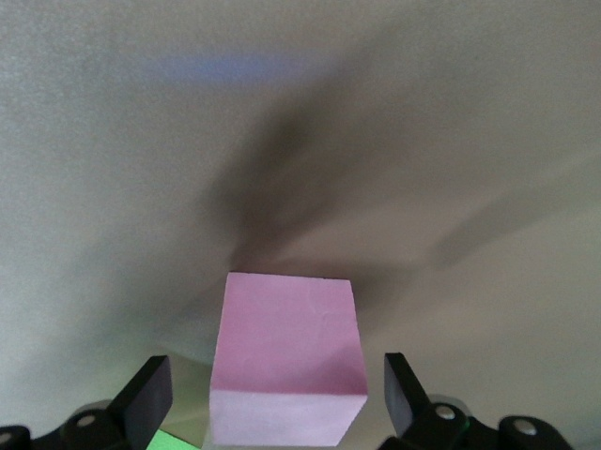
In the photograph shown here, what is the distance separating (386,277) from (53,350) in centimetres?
20.0

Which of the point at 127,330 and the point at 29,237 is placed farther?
the point at 127,330

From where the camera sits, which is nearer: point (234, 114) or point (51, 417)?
point (234, 114)

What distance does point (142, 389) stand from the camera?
12.2cm

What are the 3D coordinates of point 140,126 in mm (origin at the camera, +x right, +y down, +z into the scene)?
(-56, -34, 124)

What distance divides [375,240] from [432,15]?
0.093m

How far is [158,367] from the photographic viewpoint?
5.38 inches

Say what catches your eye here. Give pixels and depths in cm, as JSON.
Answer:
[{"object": "pink block", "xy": [286, 370], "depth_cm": 14.3}]

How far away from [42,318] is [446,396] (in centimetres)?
28.9

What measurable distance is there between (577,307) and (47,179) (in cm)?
28.1

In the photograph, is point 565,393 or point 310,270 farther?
point 565,393

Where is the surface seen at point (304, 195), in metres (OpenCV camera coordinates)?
(0.001, -0.013, 0.148)

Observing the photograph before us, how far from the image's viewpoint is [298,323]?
0.524 ft

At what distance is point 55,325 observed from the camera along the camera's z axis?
0.655ft

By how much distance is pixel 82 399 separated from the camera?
263mm

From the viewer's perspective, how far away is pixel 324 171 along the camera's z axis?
0.140 meters

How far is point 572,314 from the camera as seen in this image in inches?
8.73

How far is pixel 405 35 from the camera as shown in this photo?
0.356 feet
